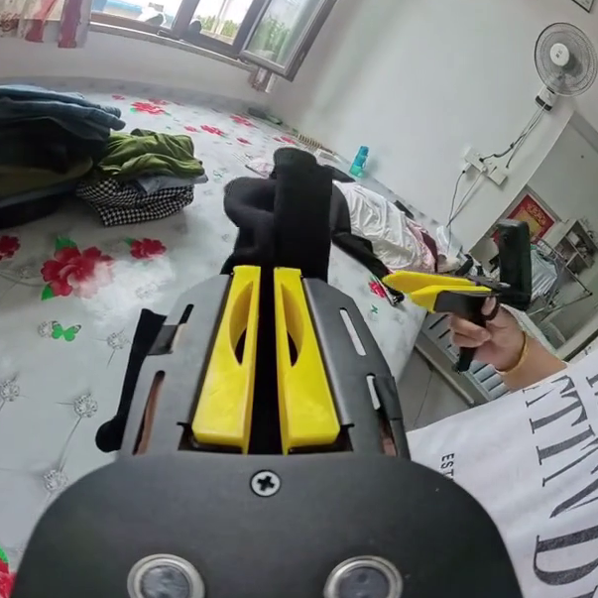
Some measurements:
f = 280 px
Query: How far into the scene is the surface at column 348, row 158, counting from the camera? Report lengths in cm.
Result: approx. 209.0 cm
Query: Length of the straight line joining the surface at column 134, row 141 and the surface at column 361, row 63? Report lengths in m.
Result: approx. 2.063 m
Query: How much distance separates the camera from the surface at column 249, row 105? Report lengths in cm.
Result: approx. 197.8 cm
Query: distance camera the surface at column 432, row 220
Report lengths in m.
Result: approx. 1.947 m
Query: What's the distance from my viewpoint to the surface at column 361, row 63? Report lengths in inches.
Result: approx. 65.7 in
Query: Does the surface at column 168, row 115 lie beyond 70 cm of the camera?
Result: yes
